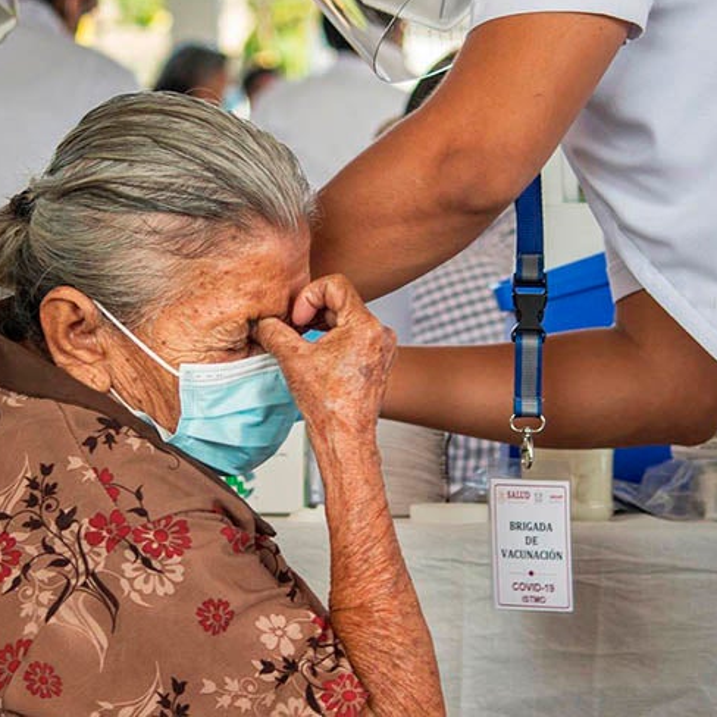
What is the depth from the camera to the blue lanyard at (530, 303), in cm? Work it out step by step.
Opposite edges: (530, 183), (526, 467)
Actual size parallel to the image plane ≈ 33.0 cm
Size in pixels = sqrt((530 - 526)^2 + (467 - 183)^2) = 284 px
Focal length ≈ 1570 px
Distance from the camera = focal length * actual size / size in pixels = 1570 * 33.0 / 284 = 182.4 cm
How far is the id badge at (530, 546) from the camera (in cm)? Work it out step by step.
Opposite edges: (529, 479), (532, 611)
Actual size parallel to the image plane ≈ 15.7 cm
Size in pixels = sqrt((532 - 529)^2 + (611 - 479)^2) = 132 px
Distance from the camera = focal length * actual size / size in pixels = 1570 * 15.7 / 132 = 186.7 cm
